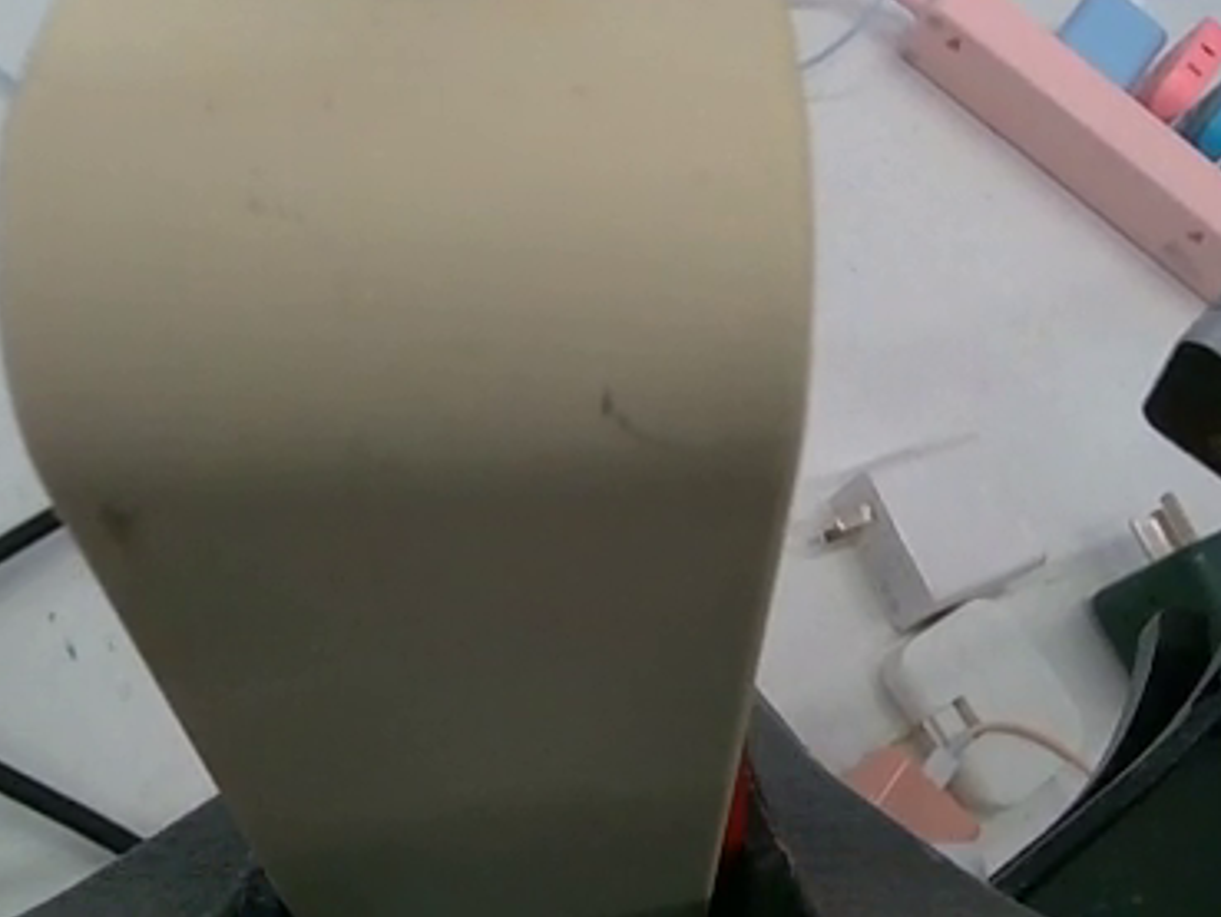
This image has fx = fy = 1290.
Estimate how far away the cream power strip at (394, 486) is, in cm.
5.3
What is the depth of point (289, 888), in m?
0.082
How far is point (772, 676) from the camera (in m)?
0.438
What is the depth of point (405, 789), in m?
0.072
